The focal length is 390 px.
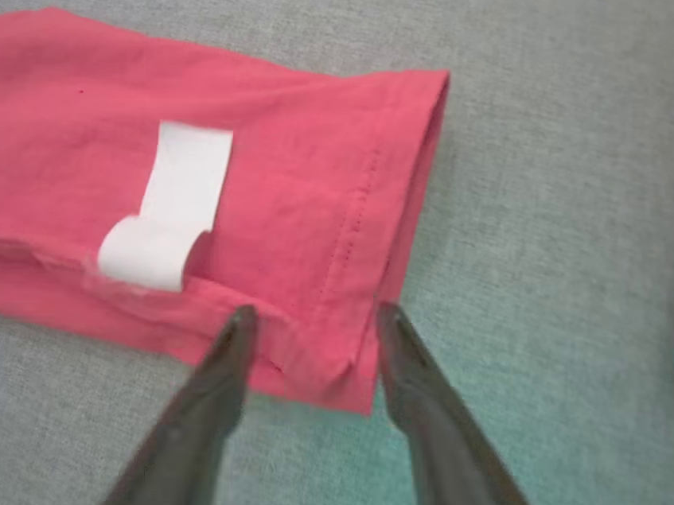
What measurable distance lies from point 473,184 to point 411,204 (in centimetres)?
2.7

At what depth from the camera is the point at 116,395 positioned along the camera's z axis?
13.0 centimetres

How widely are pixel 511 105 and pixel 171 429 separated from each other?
162 millimetres

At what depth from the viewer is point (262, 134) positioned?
0.140 m

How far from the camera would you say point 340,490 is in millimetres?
118

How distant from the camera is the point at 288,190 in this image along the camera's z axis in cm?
13.3

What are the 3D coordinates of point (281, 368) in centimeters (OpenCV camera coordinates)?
(-1.8, 3.7, 12.2)

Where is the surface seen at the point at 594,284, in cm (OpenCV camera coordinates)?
(8.6, 1.1, 13.4)

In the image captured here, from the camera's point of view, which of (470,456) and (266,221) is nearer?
(470,456)

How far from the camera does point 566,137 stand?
155mm

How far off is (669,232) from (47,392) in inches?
9.03

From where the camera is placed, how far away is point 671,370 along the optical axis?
124mm

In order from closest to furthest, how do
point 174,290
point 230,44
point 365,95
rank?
point 174,290 → point 365,95 → point 230,44

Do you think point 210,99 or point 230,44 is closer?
point 210,99

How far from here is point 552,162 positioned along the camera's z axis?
15.1 cm

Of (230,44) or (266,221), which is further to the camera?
(230,44)

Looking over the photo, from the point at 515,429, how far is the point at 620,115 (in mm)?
125

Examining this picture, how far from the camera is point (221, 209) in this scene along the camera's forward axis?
5.30 inches

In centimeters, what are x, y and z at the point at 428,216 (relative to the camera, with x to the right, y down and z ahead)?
(3.3, -1.3, 14.4)

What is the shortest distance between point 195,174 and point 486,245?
105 mm

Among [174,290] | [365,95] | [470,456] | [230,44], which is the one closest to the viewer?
[470,456]

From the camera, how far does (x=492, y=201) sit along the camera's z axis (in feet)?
0.477

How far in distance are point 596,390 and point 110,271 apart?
0.157 m
